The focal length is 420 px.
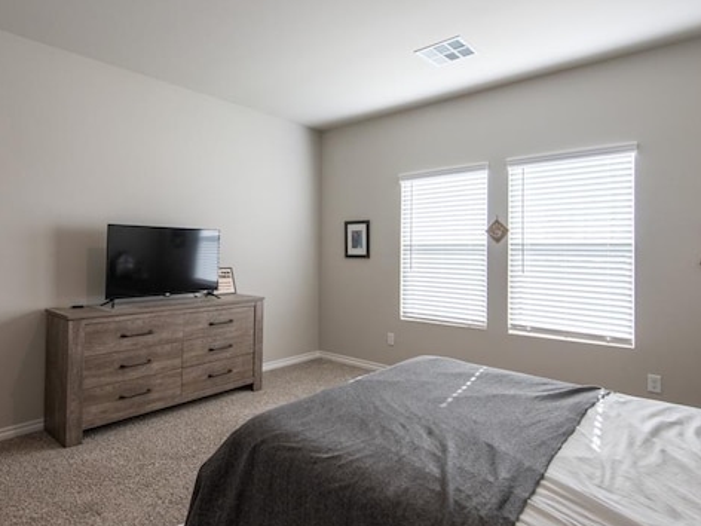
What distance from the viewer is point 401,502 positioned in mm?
1110

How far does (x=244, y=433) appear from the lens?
4.93 ft

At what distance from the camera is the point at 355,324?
15.6ft

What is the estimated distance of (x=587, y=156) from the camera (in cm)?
338

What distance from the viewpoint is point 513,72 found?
3470 millimetres

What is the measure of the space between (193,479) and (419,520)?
172 cm

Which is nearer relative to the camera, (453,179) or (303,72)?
(303,72)

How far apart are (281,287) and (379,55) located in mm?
2540

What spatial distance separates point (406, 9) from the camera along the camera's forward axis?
253 centimetres

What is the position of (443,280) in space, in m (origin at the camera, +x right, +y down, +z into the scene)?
(0.88, 0.16, 4.16)

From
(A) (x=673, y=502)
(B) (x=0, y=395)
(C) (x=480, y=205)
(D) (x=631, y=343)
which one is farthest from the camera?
(C) (x=480, y=205)

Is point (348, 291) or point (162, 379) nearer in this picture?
point (162, 379)

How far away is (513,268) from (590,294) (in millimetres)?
603

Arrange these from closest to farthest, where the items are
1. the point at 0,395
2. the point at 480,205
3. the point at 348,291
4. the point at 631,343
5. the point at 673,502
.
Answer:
the point at 673,502, the point at 0,395, the point at 631,343, the point at 480,205, the point at 348,291

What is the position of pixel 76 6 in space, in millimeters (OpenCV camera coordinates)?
(-1650, -1539, 2392)

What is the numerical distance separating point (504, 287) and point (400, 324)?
1.13 meters

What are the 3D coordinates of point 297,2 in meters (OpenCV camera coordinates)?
(-0.32, -1.53, 2.42)

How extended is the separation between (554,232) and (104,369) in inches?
140

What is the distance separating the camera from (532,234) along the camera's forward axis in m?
3.66

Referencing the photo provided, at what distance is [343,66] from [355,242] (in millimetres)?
1976

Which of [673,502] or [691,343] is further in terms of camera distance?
[691,343]

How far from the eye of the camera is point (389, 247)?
450 cm

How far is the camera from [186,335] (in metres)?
3.25
